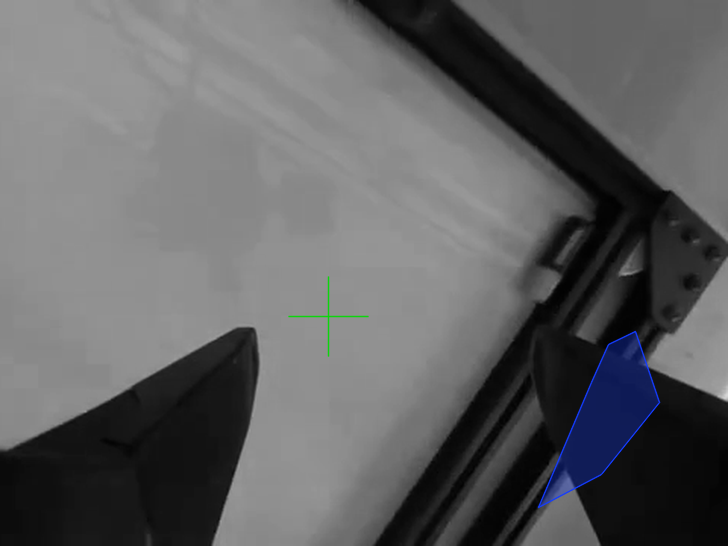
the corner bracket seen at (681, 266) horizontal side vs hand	right
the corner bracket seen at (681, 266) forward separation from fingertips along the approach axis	16.9cm
